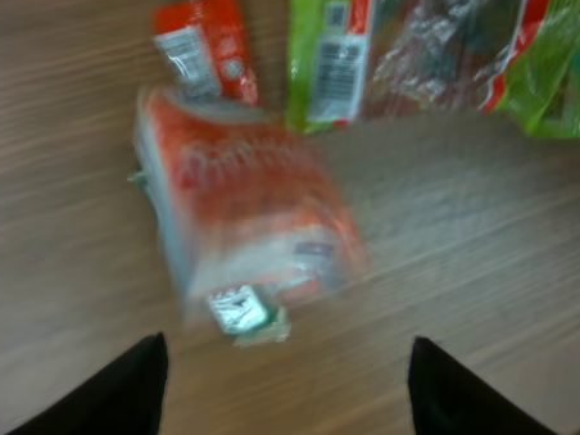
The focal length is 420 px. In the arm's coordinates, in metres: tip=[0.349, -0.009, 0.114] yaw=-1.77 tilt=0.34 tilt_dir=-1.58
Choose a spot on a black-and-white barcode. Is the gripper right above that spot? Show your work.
Black-and-white barcode: pixel (181, 44)
Spot straight below the gripper: (206, 189)
Gap right in the picture ≈ -0.007 m
Gap up in the picture ≈ 0.066 m
Picture right, in the arm's axes = (cos(yaw), sin(yaw)) = (cos(-1.77), sin(-1.77)) = (-0.198, -0.980)
Picture up, in the arm's axes = (-sin(yaw), cos(yaw)) = (0.980, -0.198)
Move = gap right · picture right + gap up · picture up = -0.007 · (-0.198, -0.980) + 0.066 · (0.980, -0.198) = (0.066, -0.006) m
Target = tip + move = (0.349, -0.009) + (0.066, -0.006) = (0.415, -0.015) m
Distance to move = √(0.066² + (-0.006)²) = 0.066 m
Lined up (within 0.02 m)? 0.066 ≥ 0.02, so no
